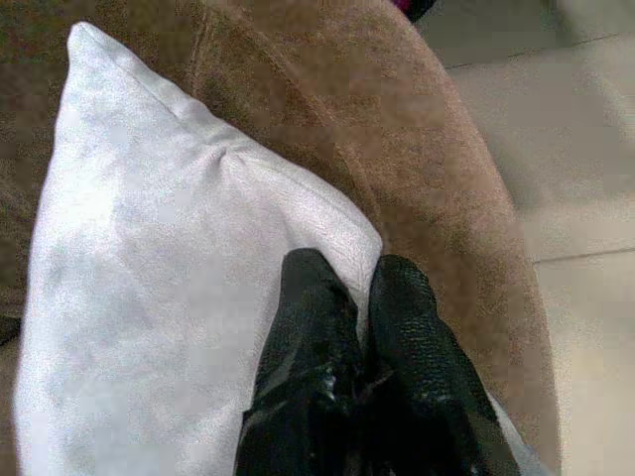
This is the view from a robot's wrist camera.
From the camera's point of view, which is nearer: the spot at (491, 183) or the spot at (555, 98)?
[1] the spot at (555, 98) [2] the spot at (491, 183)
2
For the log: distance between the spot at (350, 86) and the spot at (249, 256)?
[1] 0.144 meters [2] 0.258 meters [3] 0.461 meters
1
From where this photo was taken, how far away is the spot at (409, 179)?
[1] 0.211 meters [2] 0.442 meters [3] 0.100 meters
1
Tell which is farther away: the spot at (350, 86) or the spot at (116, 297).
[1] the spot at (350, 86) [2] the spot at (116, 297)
1
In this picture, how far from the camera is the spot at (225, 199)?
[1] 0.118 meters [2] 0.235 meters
1
